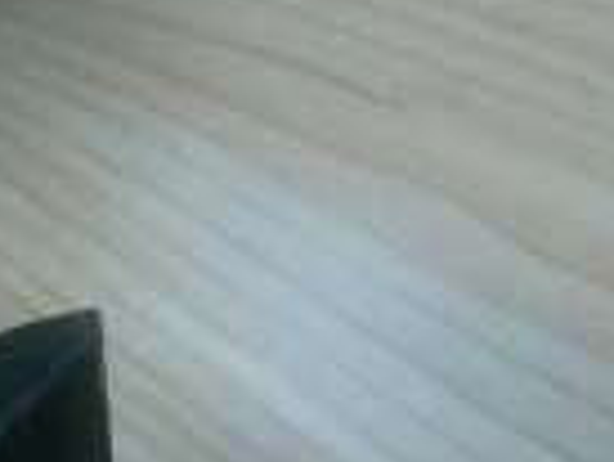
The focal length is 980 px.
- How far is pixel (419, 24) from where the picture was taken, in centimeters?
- Close to 20.3 cm.
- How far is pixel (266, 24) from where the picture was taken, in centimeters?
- Close to 21.1 cm.
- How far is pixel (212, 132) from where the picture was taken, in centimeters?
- Close to 19.1 cm.
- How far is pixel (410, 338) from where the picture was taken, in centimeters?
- Close to 15.2 cm.
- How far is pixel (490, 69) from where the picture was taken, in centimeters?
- Close to 19.1 cm.
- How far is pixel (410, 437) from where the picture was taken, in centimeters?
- Close to 14.0 cm.
